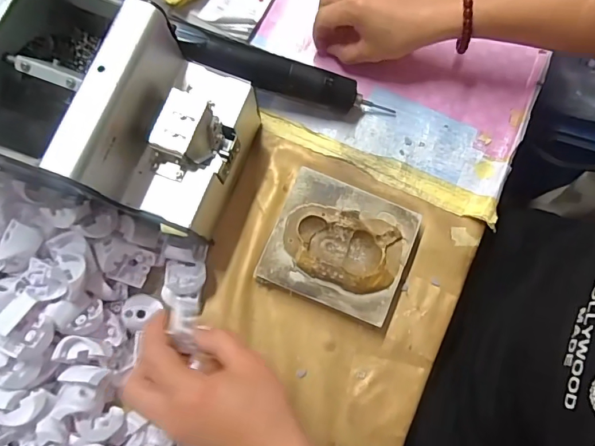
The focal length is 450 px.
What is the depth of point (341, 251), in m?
0.373
